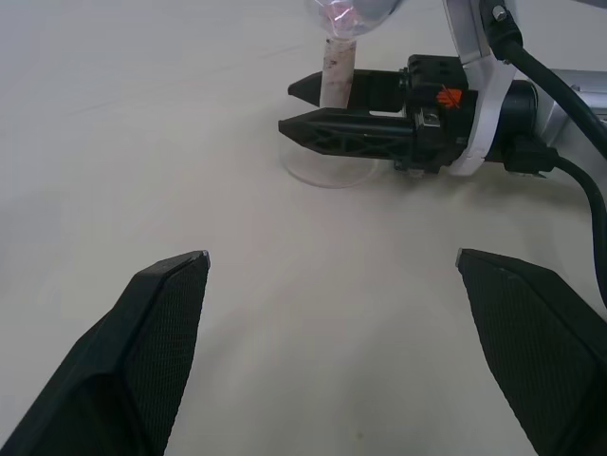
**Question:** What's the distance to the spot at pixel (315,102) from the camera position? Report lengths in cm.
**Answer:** 25.4 centimeters

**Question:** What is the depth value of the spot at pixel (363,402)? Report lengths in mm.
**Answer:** 145 millimeters

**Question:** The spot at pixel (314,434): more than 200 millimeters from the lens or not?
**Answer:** no

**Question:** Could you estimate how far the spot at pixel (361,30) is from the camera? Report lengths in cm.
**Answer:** 17.9 centimeters

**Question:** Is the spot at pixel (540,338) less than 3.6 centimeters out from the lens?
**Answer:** no

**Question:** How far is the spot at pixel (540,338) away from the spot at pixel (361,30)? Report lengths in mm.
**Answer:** 161 millimeters

